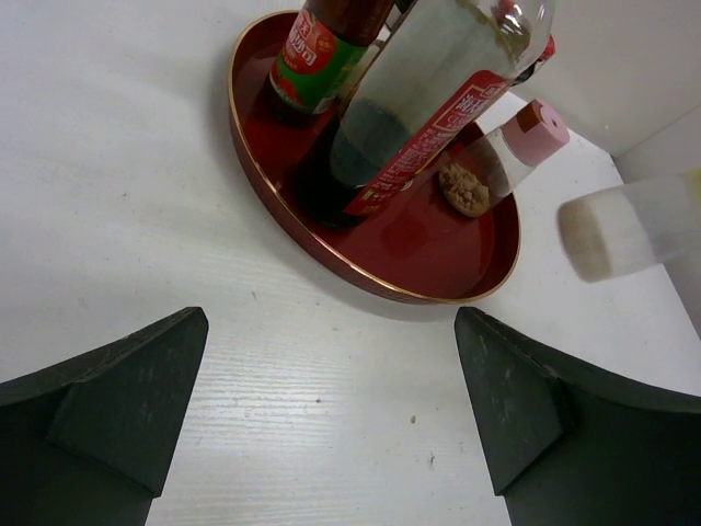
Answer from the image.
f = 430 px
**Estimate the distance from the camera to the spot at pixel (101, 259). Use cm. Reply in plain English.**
Roughly 22.1 centimeters.

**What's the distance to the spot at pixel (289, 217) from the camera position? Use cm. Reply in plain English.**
Roughly 27.7 centimeters from the viewpoint.

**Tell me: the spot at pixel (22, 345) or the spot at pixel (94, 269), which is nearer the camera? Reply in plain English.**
the spot at pixel (22, 345)

